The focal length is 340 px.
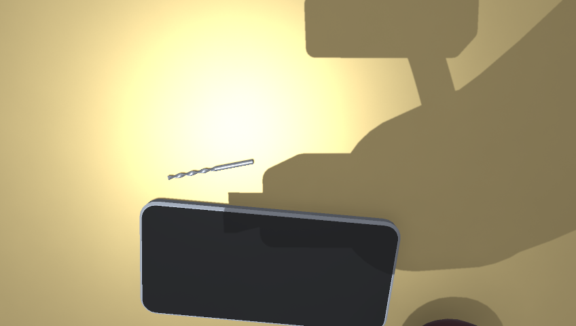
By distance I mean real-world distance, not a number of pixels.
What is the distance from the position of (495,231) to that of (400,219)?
6.0 centimetres

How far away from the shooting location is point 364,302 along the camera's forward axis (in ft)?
0.702

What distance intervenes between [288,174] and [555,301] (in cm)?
19.4

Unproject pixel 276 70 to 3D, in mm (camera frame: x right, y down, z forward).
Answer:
(-7, -53, 193)

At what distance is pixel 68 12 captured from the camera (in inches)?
7.42

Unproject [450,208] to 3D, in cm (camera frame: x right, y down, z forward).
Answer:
(10.0, 2.8, 20.8)

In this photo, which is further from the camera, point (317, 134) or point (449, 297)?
point (449, 297)

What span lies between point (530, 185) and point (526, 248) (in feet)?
0.136

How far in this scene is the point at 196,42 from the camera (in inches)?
7.50

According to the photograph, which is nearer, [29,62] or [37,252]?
[29,62]

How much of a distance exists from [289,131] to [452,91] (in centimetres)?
9.6

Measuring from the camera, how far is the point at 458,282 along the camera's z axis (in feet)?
0.718

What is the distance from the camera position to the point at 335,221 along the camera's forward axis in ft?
0.666

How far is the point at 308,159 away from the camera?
203 mm

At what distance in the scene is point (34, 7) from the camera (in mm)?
188

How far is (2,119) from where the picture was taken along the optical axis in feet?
0.662

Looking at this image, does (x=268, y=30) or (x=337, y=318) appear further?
(x=337, y=318)
